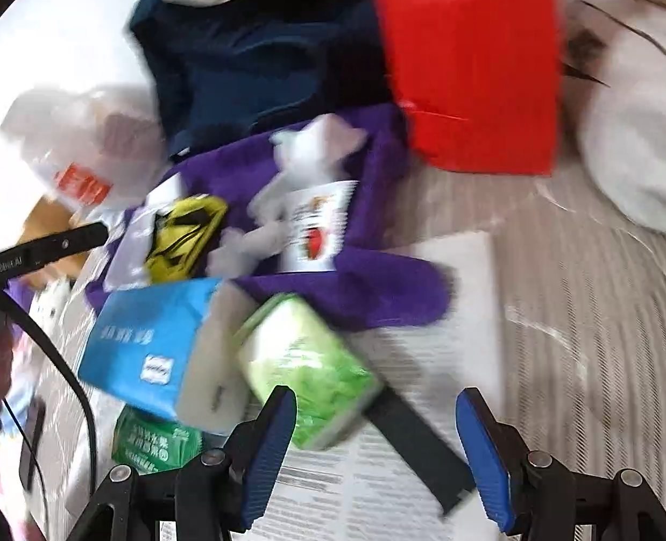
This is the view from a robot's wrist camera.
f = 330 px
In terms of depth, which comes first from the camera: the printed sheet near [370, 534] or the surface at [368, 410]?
The printed sheet near [370, 534]
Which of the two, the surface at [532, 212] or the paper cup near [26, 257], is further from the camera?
I can't tell, because I don't see any paper cup.
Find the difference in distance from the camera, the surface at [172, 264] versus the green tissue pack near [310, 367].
Approximately 122 mm
